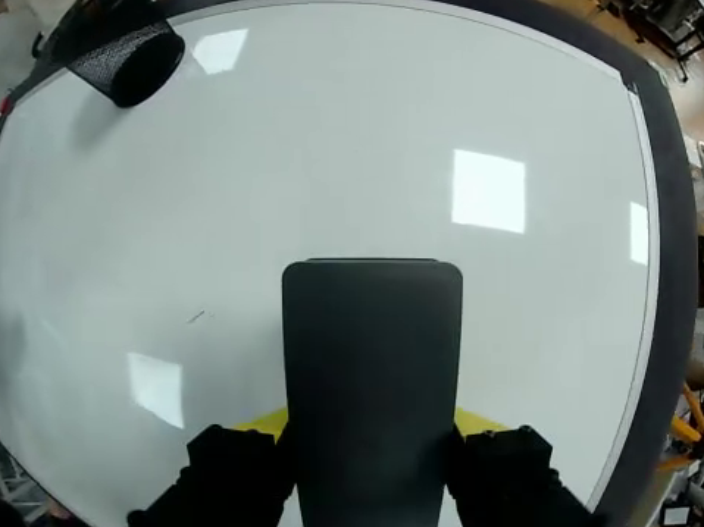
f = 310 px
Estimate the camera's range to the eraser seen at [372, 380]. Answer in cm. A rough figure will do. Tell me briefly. From where the picture was taken, the eraser seen at [372, 380] is about 8 centimetres away.
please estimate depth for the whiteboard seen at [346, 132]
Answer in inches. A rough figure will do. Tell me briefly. The camera is separated from the whiteboard seen at [346, 132] by 7 inches.
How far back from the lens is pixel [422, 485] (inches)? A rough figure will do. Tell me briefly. From the lens, pixel [422, 485] is about 3 inches away.
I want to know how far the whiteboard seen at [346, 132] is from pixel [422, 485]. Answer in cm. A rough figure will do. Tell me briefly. The distance separating the whiteboard seen at [346, 132] and pixel [422, 485] is roughly 18 centimetres.
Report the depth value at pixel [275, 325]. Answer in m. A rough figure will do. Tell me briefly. In this image, the depth of pixel [275, 325] is roughly 0.17 metres.
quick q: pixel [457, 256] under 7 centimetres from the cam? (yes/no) no
